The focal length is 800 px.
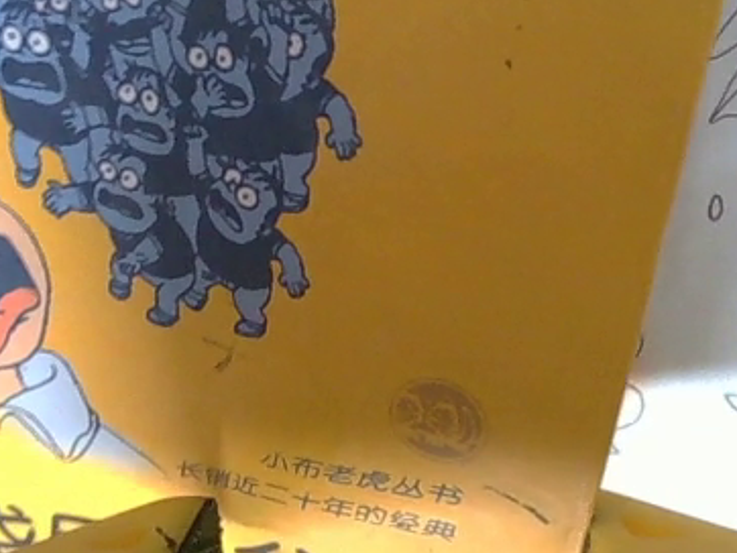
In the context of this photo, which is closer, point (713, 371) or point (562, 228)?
point (562, 228)

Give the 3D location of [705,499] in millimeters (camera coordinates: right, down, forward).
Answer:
(49, 32, 116)

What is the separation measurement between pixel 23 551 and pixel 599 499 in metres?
0.059

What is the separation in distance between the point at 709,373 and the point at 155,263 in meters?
0.072

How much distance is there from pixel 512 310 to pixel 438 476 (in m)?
0.023

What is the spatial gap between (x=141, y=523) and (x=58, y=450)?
0.028m

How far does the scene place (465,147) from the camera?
7.8 centimetres

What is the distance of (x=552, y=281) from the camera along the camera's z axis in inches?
3.24

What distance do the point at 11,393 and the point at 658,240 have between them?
80 millimetres

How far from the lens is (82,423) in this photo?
0.103m

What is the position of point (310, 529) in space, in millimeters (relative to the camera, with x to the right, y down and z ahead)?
(-7, 32, 102)

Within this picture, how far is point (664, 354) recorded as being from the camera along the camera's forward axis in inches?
4.14

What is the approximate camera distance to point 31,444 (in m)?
0.106

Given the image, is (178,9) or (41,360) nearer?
(178,9)

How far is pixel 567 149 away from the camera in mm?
76

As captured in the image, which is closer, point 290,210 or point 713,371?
point 290,210

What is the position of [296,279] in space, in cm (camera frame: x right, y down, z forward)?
(-0.8, 0.0, 8.8)

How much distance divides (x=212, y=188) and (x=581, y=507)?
0.053 m

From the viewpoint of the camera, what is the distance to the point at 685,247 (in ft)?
0.319

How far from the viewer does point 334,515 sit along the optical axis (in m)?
0.100

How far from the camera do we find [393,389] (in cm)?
9.1
